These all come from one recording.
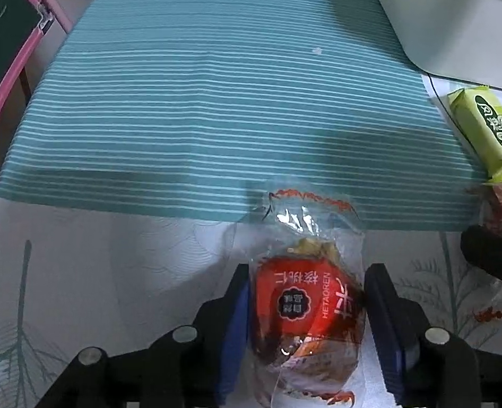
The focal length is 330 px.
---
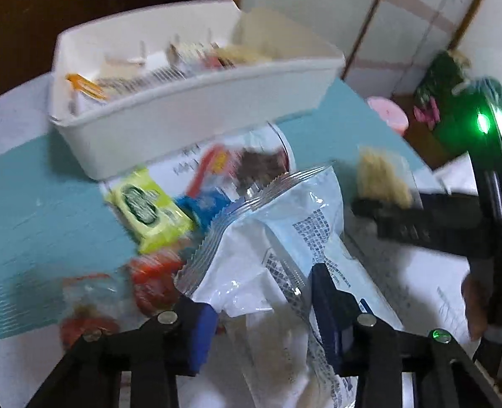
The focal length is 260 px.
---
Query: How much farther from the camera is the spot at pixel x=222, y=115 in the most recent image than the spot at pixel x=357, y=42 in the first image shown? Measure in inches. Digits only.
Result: 1.5
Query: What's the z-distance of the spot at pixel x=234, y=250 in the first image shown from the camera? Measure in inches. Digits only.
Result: 5.5
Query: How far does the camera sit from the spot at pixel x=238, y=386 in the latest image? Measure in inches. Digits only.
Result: 5.9
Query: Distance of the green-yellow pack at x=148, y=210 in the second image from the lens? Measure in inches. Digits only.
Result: 7.6
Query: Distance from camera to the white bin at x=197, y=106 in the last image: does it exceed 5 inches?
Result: Yes
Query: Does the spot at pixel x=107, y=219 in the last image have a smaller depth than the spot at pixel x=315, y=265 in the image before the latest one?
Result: No
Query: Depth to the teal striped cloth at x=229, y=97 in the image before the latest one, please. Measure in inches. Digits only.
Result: 6.8
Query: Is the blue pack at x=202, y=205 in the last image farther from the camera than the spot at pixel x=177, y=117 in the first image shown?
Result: Yes
